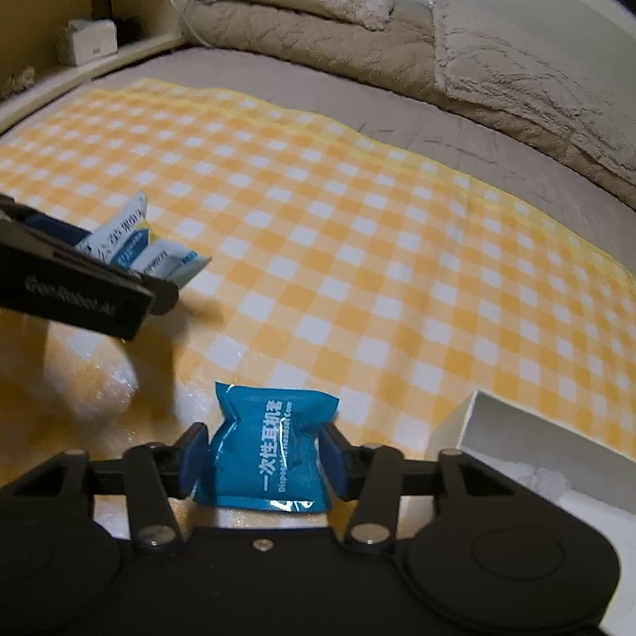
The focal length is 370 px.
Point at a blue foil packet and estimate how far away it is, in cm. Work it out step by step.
Pixel: (273, 441)
Opposite edges: (259, 511), (271, 388)
Apparent size = √((271 − 259)² + (511 − 388)²) = 124 px
Physical size ≈ 5.8 cm
Depth = focal length × physical size ÷ apparent size = 370 × 5.8 ÷ 124 = 17.3 cm
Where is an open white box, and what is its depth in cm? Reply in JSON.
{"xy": [552, 450], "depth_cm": 14.4}
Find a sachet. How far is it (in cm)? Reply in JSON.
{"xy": [141, 250], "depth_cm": 18.9}
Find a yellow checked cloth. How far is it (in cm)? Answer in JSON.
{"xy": [356, 245], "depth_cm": 26.9}
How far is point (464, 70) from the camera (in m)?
0.432
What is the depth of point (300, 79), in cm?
48.4
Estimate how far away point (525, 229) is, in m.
0.296
